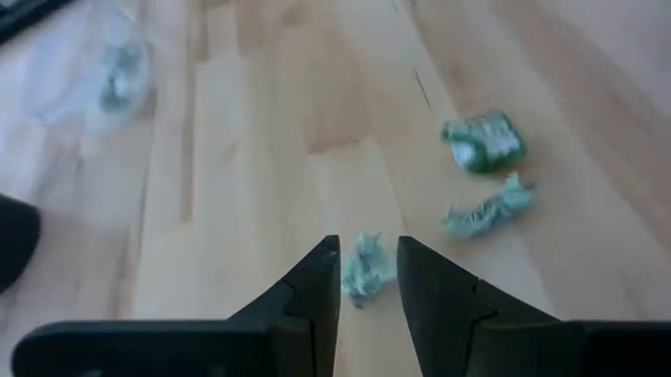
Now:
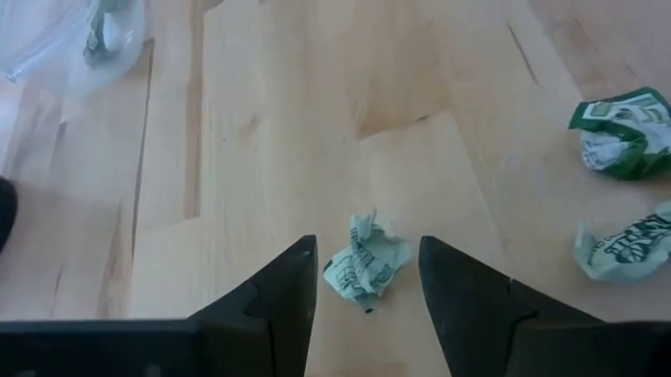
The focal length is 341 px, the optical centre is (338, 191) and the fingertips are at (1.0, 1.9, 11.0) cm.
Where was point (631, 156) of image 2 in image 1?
[478, 157]
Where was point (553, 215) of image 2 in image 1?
[435, 199]
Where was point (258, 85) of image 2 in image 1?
[237, 119]
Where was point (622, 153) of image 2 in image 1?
[472, 156]
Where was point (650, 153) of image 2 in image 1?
[491, 155]
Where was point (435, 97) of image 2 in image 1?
[363, 124]
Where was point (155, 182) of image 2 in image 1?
[157, 201]
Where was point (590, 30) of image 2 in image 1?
[466, 72]
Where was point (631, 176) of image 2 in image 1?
[482, 170]
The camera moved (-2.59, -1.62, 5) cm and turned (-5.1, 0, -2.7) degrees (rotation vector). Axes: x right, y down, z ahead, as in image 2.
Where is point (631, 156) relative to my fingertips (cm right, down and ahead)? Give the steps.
Same point in image 1: (478, 157)
Lens distortion: small
With the camera's turn undone = (478, 157) rotated by (5.1, 0, 2.7) degrees = (482, 133)
Shift in x = 482 - 631 = -149 px
Pixels from centre = 482 - 338 = 144 px
Depth = (focal length * move right - pixels from centre * move ahead) / shift = (341 * (-2.59) - 144 * 5) / (-149) = (-883.19 - 720) / (-149) = -1603.19 / (-149) = 10.8 cm
Right of the camera = (x - centre x) * depth / focal length = (631 - 338) * 10.8 / 341 = 9.3 cm
Down from the camera = (y - centre y) * depth / focal length = (156 - 191) * 10.8 / 341 = -1.1 cm
Offset = (right, down, depth) - fingertips = (9.3, -1.1, 10.8) - (1.0, 1.9, 11.0) = (8.3, -3.0, -0.2) cm
Between the fingers? no
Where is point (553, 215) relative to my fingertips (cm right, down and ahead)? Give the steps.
Same point in image 1: (435, 199)
Lens distortion: small
With the camera's turn undone = (435, 199) rotated by (5.1, 0, 2.7) degrees = (435, 173)
Shift in x = 435 - 553 = -118 px
Pixels from centre = 435 - 338 = 97 px
Depth = (focal length * move right - pixels from centre * move ahead) / shift = (341 * (-2.59) - 97 * 5) / (-118) = (-883.19 - 485) / (-118) = -1368.19 / (-118) = 11.6 cm
Right of the camera = (x - centre x) * depth / focal length = (553 - 338) * 11.6 / 341 = 7.3 cm
Down from the camera = (y - centre y) * depth / focal length = (215 - 191) * 11.6 / 341 = 0.8 cm
Offset = (right, down, depth) - fingertips = (7.3, 0.8, 11.6) - (1.0, 1.9, 11.0) = (6.3, -1.1, 0.6) cm
Between the fingers? no
